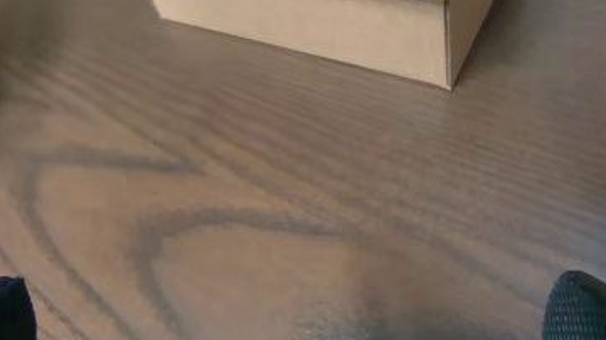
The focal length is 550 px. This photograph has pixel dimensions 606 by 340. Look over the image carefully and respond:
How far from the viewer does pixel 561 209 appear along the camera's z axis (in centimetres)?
22.3

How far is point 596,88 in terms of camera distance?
0.814ft

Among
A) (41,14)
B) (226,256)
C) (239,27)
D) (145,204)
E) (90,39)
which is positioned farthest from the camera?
(41,14)

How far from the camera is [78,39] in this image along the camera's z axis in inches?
13.82

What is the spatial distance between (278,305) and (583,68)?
177 mm

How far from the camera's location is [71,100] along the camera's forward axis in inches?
12.61

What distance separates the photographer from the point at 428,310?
21.3cm

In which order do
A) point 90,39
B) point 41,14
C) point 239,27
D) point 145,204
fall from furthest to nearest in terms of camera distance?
point 41,14
point 90,39
point 239,27
point 145,204

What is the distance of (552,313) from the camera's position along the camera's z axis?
0.098 m

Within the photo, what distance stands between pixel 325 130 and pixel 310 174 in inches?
1.00

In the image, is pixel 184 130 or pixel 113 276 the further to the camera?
pixel 184 130

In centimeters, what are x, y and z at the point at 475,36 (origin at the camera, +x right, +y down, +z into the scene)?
(8.7, -6.8, 27.5)

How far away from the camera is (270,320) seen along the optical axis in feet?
0.735

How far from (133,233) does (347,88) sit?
12.7 centimetres

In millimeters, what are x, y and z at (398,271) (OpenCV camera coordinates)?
(37, 40, 223)

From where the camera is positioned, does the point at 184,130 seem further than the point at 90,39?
No

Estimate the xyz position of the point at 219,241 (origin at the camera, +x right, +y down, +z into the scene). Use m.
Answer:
(-0.038, 0.032, 0.248)

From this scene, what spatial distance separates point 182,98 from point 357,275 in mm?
142

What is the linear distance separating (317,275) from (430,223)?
0.168 ft

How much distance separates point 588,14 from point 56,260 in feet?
0.946

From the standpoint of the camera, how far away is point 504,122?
0.818ft

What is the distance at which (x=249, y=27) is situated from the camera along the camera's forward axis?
304 millimetres
